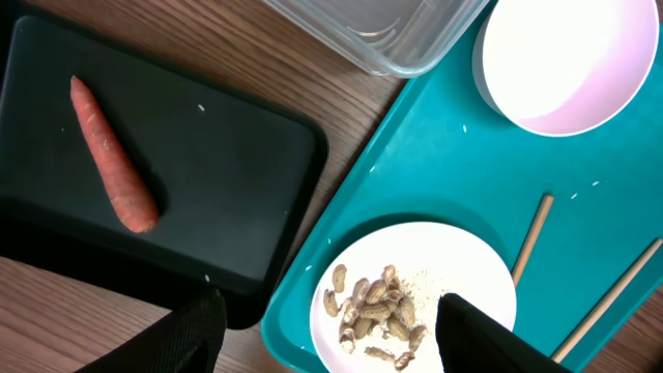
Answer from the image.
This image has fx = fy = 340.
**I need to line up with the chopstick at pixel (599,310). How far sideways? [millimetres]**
Roughly 262 mm to the right.

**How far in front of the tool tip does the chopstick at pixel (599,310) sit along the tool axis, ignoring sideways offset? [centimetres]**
Something like 17.0 cm.

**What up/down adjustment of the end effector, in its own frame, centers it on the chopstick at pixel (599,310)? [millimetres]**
Shift 179 mm down.

